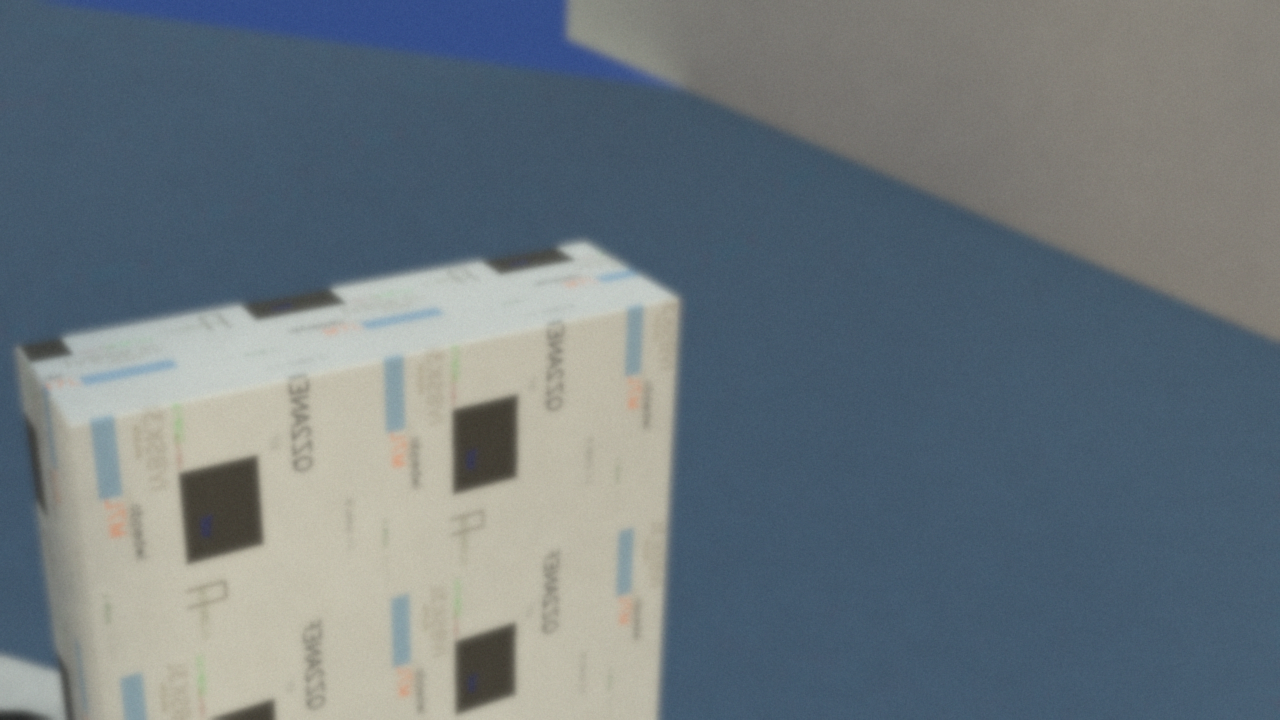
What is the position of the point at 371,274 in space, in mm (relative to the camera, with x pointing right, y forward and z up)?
(-584, 3432, 186)

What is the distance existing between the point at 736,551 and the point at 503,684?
1928 millimetres

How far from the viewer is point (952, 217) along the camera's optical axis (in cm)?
393.9

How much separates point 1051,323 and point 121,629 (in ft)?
10.062

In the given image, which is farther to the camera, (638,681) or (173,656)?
(638,681)

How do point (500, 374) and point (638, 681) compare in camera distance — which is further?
point (638, 681)

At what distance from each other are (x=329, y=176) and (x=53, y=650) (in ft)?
6.873

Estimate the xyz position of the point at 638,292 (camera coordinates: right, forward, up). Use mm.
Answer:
(0, 510, 22)

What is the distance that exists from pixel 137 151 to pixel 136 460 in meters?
3.973

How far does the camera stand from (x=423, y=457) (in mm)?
475

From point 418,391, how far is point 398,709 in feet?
0.366

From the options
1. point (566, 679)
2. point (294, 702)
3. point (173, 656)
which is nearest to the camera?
point (173, 656)

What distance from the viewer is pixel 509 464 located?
494 mm

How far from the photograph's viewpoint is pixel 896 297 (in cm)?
343.1

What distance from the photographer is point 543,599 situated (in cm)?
52.3

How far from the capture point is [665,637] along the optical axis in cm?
221.7

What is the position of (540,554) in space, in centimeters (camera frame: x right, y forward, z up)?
(-3.3, 51.5, -6.4)

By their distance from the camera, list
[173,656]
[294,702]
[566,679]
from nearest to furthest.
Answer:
[173,656], [294,702], [566,679]

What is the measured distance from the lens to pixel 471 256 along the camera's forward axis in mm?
3557

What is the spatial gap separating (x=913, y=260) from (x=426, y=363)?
3266 mm

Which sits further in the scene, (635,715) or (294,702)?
(635,715)

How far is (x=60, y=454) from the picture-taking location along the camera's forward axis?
1.403 feet

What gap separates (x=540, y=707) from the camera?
54.1 cm
